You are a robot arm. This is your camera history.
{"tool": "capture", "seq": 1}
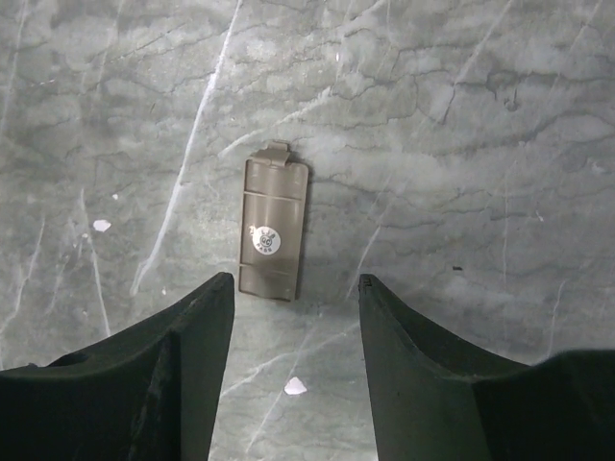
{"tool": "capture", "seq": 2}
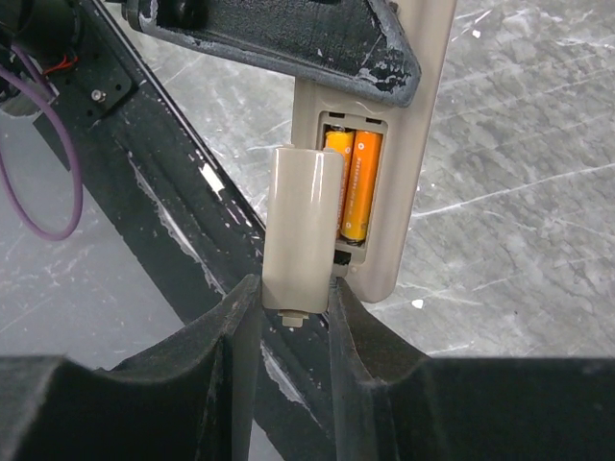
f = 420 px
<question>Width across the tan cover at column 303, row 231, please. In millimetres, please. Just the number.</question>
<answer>24</answer>
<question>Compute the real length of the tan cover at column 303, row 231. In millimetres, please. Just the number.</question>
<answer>63</answer>
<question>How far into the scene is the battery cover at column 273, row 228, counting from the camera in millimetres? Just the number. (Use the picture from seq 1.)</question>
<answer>156</answer>
